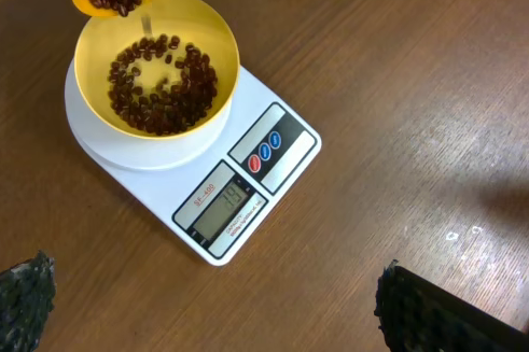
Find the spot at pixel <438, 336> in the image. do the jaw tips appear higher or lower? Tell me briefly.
The jaw tips are higher in the image.
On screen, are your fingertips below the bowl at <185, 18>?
Yes.
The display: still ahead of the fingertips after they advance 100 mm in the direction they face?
Yes.
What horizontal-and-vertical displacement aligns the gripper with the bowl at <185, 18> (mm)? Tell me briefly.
That's 29 mm to the left and 49 mm up.
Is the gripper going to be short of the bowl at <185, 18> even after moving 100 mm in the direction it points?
Yes.
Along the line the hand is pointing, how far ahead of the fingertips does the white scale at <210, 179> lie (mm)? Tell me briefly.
Something like 195 mm.
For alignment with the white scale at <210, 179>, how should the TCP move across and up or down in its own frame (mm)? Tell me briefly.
Shift 9 mm to the left and 78 mm down.
